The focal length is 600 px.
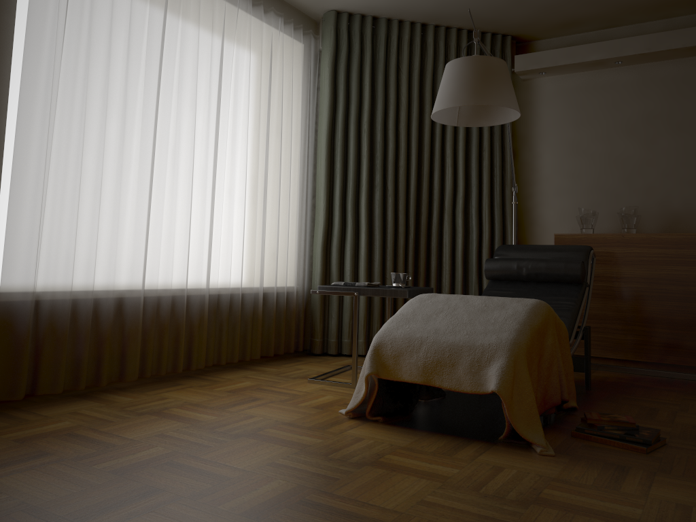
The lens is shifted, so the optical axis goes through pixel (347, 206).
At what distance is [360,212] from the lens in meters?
4.29

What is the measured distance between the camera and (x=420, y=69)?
4.58m

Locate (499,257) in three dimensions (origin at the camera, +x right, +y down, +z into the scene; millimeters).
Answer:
(943, 314, 3743)

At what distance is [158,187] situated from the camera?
10.3ft

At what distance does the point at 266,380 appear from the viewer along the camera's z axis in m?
3.24

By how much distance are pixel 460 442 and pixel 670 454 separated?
735 millimetres

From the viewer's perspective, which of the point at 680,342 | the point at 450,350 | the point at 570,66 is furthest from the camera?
the point at 570,66

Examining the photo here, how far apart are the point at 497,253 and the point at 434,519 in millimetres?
2424

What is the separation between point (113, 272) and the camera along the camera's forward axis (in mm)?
2849

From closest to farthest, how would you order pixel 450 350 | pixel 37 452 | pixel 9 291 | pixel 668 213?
pixel 37 452 → pixel 450 350 → pixel 9 291 → pixel 668 213

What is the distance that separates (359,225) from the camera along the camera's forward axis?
4.30 metres

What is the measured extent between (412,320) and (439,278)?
204 cm

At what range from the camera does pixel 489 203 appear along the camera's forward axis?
14.8 ft

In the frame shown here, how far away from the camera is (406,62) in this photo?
4473 mm

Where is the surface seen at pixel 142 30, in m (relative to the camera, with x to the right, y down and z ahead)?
(-1.05, -0.90, 3.07)

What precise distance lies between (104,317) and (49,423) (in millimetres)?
624

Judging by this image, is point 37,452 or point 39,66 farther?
point 39,66

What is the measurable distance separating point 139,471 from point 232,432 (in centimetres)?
48

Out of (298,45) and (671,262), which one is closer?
(671,262)

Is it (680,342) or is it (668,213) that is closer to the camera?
(680,342)

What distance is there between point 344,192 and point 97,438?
256cm

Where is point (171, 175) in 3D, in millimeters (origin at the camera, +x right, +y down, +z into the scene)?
(-943, -167, 3208)

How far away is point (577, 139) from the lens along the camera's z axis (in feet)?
15.0
